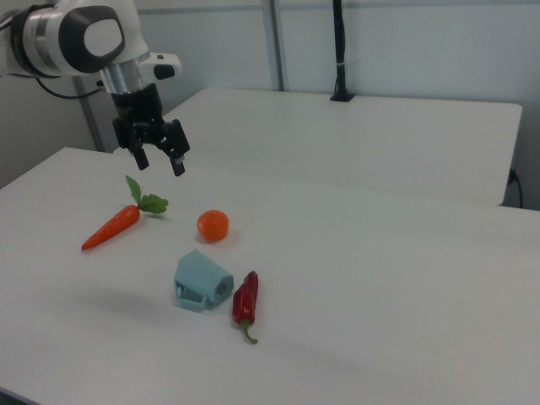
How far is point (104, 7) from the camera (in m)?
0.741
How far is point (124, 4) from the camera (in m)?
0.772
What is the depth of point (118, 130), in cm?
93.0
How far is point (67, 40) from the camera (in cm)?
69.3
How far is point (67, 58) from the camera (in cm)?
70.4
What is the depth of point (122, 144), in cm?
94.7
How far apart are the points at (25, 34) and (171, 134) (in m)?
0.257
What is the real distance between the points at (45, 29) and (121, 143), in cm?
27.8
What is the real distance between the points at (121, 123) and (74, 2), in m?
0.253
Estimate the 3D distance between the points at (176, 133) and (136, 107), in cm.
7.9
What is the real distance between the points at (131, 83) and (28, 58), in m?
0.151
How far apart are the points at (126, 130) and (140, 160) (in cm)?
6.1
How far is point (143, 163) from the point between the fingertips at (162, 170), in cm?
4.5
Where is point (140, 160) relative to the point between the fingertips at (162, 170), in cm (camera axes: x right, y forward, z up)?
-4.3, 1.0, 2.0
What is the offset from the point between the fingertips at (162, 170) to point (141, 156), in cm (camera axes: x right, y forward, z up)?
-4.2, 1.0, 2.7
